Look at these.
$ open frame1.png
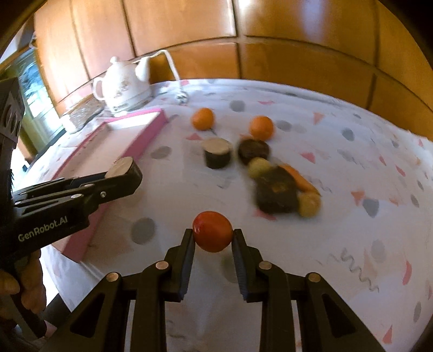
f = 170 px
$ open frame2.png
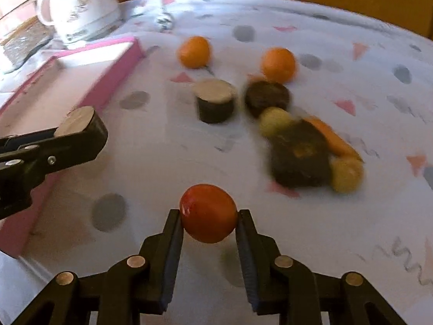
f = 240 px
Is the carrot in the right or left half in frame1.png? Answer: right
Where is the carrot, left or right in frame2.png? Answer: right
